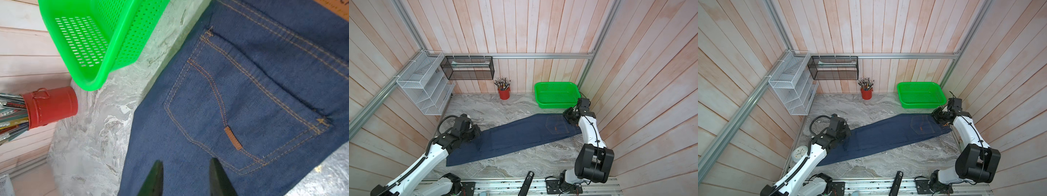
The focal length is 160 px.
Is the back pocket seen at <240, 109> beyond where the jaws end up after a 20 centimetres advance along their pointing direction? No
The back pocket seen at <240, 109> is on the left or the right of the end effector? Right
